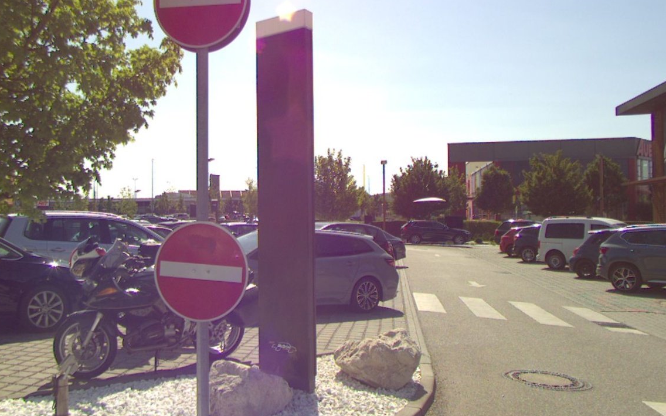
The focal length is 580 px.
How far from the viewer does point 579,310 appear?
1220cm

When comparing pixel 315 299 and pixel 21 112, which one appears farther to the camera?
pixel 315 299

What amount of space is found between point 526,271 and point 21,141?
65.4 feet

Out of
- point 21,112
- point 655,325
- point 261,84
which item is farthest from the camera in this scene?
point 655,325

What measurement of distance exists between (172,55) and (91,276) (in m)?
2.08

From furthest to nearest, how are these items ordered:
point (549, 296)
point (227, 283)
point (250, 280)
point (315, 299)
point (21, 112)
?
point (549, 296)
point (315, 299)
point (227, 283)
point (250, 280)
point (21, 112)

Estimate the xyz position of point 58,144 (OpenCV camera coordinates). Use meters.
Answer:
(-1.65, -0.37, 3.29)

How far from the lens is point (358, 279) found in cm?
1037

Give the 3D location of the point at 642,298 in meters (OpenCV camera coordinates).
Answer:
(6.72, 1.93, 14.23)

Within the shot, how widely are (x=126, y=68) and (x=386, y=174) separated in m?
41.7

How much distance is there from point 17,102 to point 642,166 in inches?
3592

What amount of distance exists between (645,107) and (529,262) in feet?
77.4

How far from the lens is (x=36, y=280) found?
7118 mm

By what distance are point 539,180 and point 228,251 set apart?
154ft

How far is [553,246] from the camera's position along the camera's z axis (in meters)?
22.5

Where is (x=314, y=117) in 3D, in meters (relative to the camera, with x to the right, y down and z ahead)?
(-0.17, -0.72, 4.83)

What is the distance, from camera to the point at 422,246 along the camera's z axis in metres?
36.4

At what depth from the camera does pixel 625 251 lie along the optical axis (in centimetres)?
1569

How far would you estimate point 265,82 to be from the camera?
4.93 meters

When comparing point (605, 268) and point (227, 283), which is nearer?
point (227, 283)

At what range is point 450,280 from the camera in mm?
16940

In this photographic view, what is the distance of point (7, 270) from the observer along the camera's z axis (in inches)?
273
